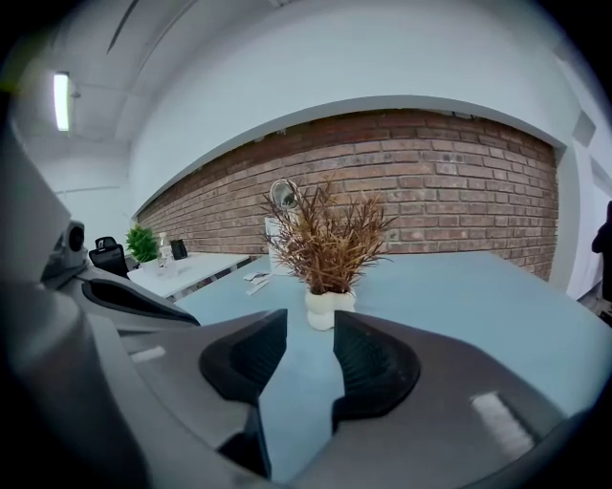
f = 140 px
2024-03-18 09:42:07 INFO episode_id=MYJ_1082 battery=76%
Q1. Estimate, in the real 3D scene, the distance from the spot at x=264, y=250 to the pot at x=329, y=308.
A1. 69.8 centimeters

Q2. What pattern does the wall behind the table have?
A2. It has rows of reddish-brown bricks with pale mortar lines between them.

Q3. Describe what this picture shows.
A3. A robot gripper points toward a dried-looking brown plant in a cream pot on a pale blue table, with a white table and a green plant further back.

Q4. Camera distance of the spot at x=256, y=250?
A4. 87.9 centimeters

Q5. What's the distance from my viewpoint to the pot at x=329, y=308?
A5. 23.3 centimeters

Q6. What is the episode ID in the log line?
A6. MYJ_1082

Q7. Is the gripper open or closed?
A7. It's open.

